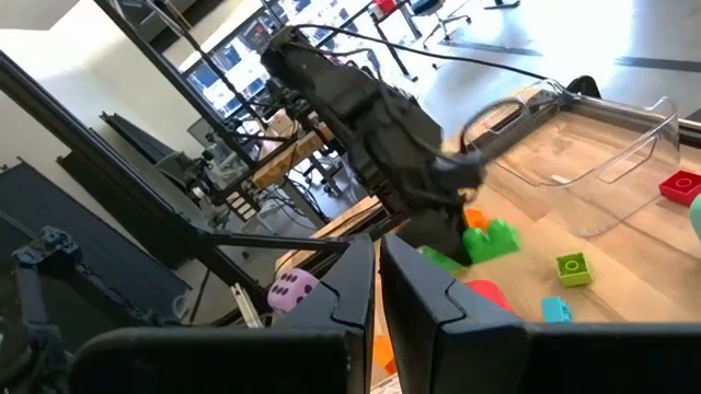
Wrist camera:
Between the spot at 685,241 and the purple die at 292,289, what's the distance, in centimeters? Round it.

I get 55 centimeters.

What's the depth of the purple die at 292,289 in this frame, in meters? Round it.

0.64 meters from the camera.

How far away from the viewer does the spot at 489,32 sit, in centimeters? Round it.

The spot at 489,32 sits about 404 centimeters away.

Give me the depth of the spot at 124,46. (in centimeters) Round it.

It's 354 centimeters away.

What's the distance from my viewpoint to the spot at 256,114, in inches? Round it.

It's about 96 inches away.

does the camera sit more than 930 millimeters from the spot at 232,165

yes

